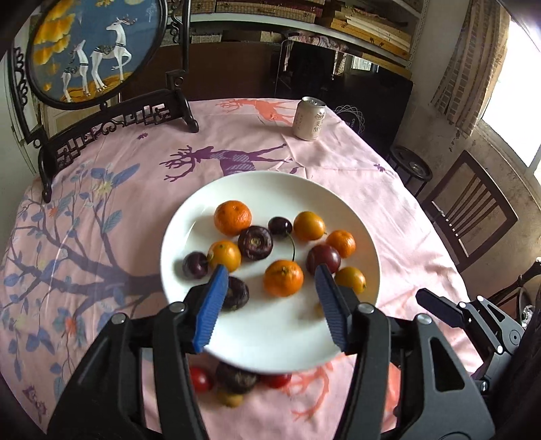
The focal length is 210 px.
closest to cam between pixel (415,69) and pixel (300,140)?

Out of pixel (415,69) and pixel (300,140), closest to the camera is pixel (300,140).

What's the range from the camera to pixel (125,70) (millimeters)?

The picture puts pixel (125,70) at a depth of 262 millimeters.

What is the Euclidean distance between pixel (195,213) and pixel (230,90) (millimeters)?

The estimated distance from pixel (230,90) to pixel (195,213) is 969 millimeters.

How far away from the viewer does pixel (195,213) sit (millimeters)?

In this image, the depth of pixel (195,213) is roughly 248 millimeters.

